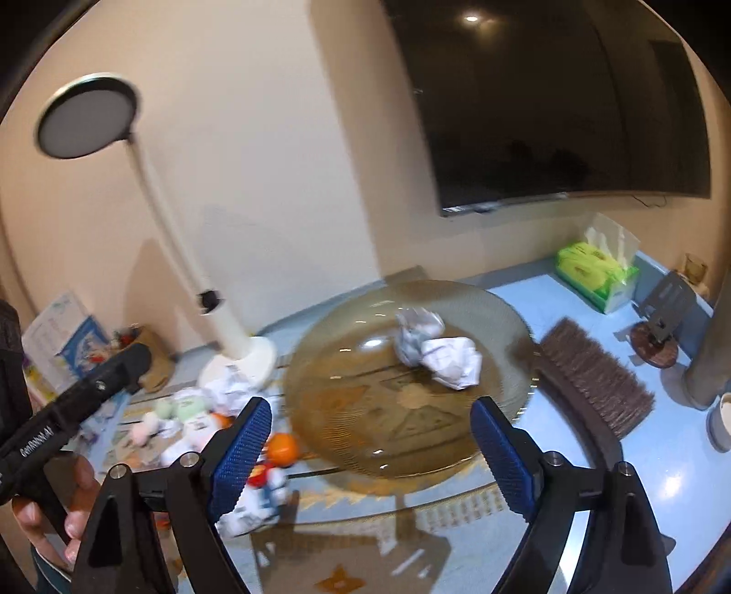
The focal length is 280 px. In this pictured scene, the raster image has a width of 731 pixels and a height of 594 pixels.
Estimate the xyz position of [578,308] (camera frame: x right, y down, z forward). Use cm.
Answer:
(33.3, -2.2, 35.5)

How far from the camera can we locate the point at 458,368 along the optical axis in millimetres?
306

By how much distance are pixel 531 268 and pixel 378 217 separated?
309 mm

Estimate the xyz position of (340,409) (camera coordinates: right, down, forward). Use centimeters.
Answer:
(-3.3, 10.5, 33.0)

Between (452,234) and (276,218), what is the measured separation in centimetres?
28.9

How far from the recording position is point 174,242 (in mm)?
326

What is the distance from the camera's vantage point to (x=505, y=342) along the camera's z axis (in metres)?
0.311

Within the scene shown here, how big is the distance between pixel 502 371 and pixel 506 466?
0.879ft

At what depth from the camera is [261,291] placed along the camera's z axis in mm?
472

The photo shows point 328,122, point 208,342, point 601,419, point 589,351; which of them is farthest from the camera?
point 208,342

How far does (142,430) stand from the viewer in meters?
0.349

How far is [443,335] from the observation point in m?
0.371

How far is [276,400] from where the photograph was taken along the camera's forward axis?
14.67 inches

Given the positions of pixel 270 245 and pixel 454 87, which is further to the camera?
pixel 270 245

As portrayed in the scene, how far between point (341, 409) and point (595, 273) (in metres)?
0.430

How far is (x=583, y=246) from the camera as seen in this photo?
37.2cm

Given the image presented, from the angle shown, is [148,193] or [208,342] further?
[208,342]

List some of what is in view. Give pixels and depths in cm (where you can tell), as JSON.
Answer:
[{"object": "white floor lamp", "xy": [229, 329], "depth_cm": 41.9}, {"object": "green tissue box", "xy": [599, 270], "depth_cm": 32.6}, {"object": "brown brush", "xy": [594, 389], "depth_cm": 22.9}, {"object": "large amber glass bowl", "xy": [347, 421]}, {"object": "TV", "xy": [548, 101]}, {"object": "small stand", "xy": [658, 329]}]
